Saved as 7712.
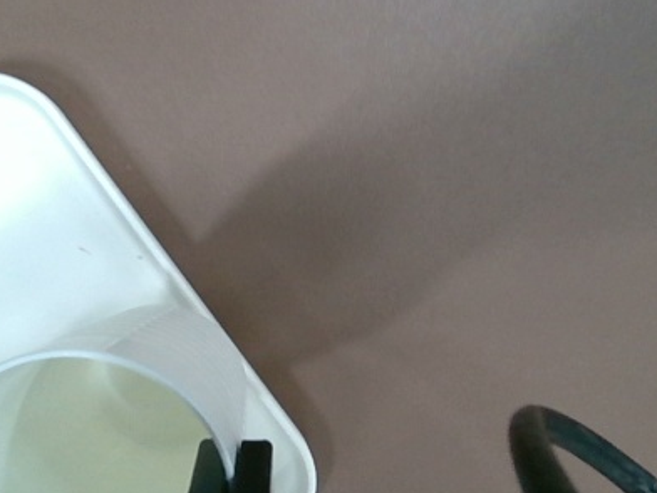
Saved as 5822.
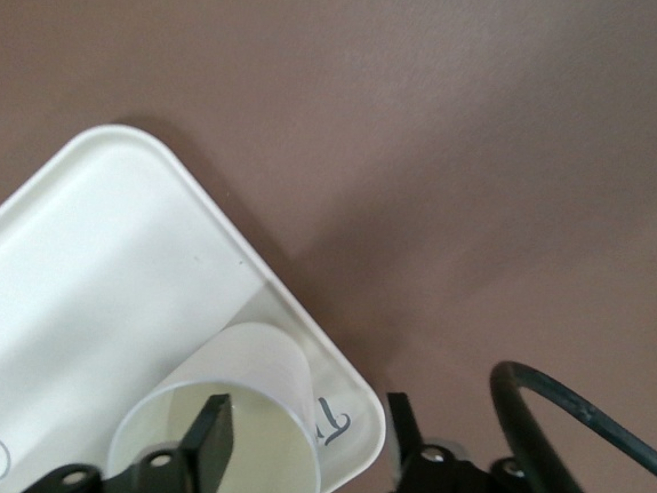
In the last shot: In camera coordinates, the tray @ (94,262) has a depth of 22.7 cm.
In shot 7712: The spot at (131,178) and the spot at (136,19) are 5.9 cm apart.
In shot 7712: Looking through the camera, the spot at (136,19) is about 23.2 cm away.
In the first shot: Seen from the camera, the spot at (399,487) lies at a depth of 27.5 cm.
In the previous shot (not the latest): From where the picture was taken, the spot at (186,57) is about 23.6 cm away.
